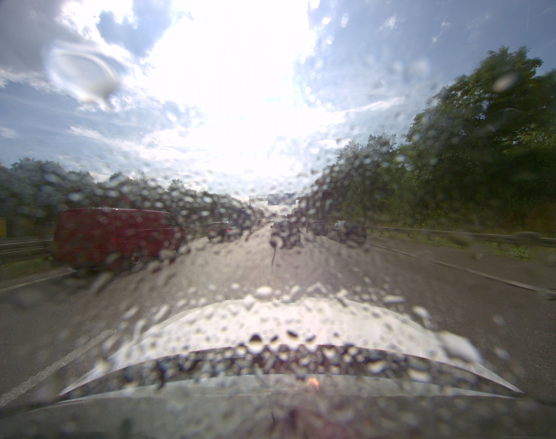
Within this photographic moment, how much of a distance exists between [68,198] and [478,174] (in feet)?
236

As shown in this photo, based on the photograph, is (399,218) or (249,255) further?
(399,218)

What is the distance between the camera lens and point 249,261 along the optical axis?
7497mm

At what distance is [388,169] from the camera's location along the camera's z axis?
95.1 feet

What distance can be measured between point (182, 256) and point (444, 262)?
9.93 m

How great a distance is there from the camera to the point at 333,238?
50.5 feet

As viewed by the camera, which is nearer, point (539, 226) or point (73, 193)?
point (539, 226)

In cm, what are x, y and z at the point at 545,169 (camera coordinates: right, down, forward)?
(1419, -257, 1119)

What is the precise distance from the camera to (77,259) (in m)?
5.66

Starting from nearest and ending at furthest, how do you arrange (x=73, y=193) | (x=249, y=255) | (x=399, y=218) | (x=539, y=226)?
1. (x=249, y=255)
2. (x=539, y=226)
3. (x=399, y=218)
4. (x=73, y=193)

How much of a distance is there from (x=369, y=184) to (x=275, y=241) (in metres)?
26.3

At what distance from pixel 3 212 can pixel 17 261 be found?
5419 centimetres

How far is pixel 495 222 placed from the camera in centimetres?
1278

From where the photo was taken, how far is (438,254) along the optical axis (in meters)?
8.61

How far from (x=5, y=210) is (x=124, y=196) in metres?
25.1

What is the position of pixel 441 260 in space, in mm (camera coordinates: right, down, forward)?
(5638, 1462, 7364)

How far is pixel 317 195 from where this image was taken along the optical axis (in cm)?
6064

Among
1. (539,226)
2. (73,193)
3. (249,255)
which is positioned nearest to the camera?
(249,255)

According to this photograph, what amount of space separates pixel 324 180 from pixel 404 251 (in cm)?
5239

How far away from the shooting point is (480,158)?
1673cm

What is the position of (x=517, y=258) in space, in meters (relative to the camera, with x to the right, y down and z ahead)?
(8.54, 1.45, 7.54)

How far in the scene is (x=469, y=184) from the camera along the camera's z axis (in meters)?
16.8

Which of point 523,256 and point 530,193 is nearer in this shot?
point 523,256
